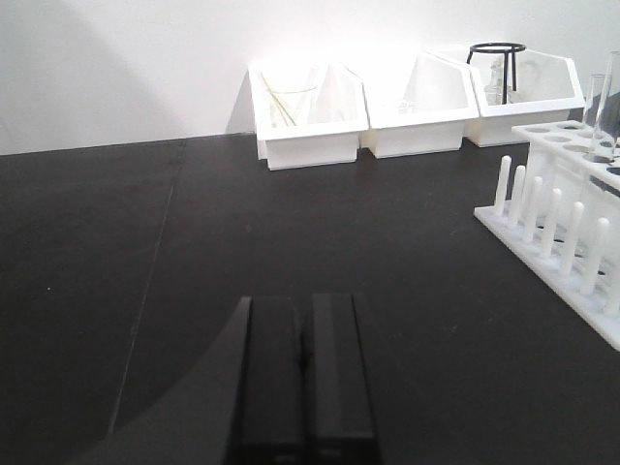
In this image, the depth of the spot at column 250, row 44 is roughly 82.1cm.
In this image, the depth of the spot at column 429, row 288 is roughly 42.5cm.
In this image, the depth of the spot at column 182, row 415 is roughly 7.1cm.
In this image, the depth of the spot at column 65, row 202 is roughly 64.0cm.
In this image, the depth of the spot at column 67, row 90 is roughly 81.8cm.
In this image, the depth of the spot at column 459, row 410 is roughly 30.9cm.
